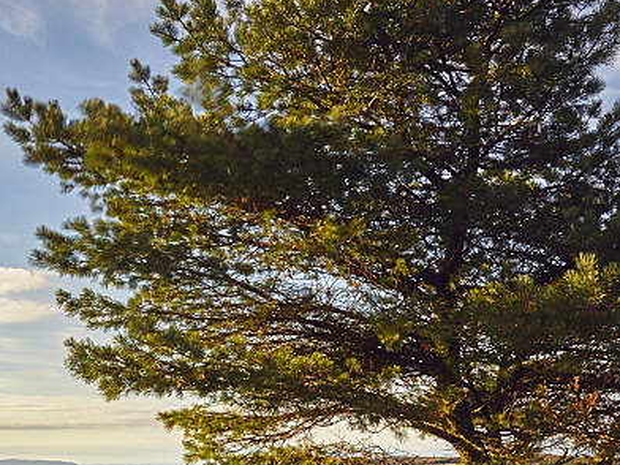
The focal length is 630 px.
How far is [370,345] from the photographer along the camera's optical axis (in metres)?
8.81

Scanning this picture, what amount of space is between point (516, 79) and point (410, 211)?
2.24 meters

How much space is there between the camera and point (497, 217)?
28.2 feet

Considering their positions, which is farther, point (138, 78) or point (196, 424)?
point (138, 78)

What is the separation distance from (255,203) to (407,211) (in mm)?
2179

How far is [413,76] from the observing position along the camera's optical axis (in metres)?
9.22

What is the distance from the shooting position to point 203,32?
1002cm

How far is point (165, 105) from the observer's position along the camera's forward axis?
27.2 ft

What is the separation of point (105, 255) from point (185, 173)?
1419 millimetres

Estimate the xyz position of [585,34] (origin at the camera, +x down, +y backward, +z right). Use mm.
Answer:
(-2717, -9499, 3843)

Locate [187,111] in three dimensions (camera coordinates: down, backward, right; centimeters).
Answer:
(-145, -799, -154)

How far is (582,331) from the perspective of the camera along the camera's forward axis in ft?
22.7

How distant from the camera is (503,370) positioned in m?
7.71

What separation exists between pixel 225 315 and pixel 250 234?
3.87ft

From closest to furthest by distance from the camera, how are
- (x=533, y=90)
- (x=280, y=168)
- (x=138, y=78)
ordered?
(x=280, y=168) → (x=533, y=90) → (x=138, y=78)

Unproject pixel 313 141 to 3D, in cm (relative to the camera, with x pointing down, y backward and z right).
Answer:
(-103, -767, 2)

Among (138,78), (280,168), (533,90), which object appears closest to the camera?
(280,168)

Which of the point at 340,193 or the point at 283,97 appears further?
the point at 283,97

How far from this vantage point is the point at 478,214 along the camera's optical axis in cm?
836

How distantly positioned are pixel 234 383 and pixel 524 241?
14.4 feet

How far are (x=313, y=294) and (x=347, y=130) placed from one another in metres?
2.20

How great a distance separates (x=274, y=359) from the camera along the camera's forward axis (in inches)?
321

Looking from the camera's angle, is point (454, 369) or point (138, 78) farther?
point (138, 78)
